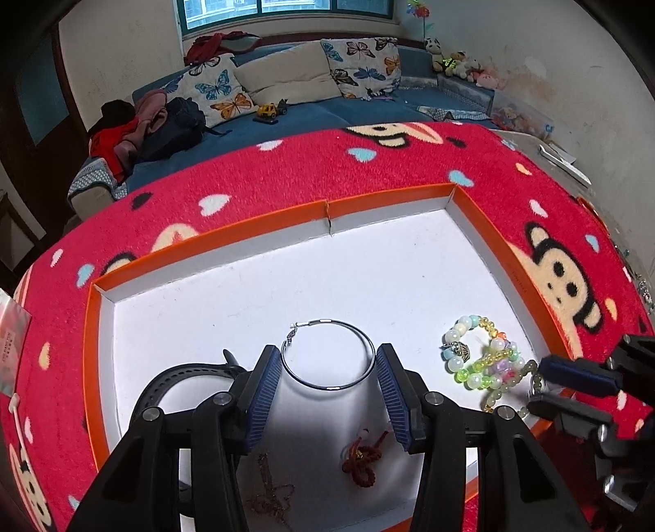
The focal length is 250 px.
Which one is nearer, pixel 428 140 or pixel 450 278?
pixel 450 278

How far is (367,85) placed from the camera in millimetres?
1240

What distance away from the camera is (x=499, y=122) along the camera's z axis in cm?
112.0

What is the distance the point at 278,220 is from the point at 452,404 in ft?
0.464

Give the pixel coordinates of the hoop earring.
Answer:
(328, 354)

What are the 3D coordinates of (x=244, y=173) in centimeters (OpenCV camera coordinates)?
(-8.6, -11.5, 23.1)

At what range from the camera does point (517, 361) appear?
0.117m

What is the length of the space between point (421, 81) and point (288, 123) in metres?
1.378

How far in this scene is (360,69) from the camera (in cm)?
117.1

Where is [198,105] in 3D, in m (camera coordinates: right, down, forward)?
(-0.668, -0.921, 0.923)

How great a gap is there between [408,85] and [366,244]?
2.104 metres

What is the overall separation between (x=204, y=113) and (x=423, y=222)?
4.469 ft

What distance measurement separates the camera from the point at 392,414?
88 millimetres

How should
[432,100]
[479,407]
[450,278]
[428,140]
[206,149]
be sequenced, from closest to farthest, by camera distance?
[479,407] → [450,278] → [428,140] → [206,149] → [432,100]

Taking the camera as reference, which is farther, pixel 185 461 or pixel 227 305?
pixel 227 305

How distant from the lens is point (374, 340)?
14.4cm

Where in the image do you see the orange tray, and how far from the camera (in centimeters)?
[213,242], 15.0 centimeters

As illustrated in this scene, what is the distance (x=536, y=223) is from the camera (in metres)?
0.204

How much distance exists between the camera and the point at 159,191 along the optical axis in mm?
225
